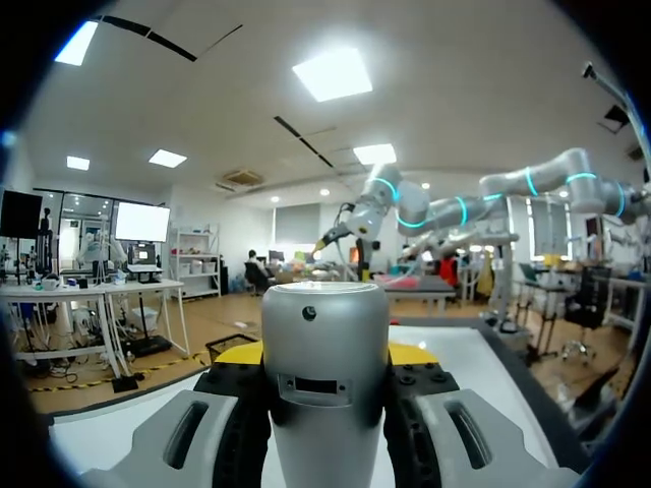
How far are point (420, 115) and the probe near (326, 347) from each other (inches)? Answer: That's roughly 109.8 in.
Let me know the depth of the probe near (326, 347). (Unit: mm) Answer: Maybe 70 mm.
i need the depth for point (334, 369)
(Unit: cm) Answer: Approximately 7.0 cm.
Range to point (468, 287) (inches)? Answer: Estimated at 158.0 in.
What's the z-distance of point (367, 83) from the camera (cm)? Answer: The depth is 154.7 cm.
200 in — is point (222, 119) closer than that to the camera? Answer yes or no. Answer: Yes.
